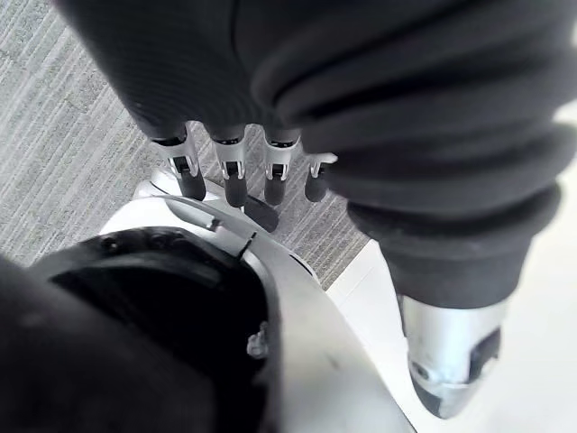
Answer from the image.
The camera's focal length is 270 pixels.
How much farther into the scene does the point at (431, 397) lie than the point at (372, 222)? Roughly is fine.
24 mm
Order the point at (557, 258) and the point at (332, 400) by distance to the camera: which is closest?
The point at (332, 400)
What's the camera depth reading for the point at (502, 242)? Roughly is fine.
62 mm
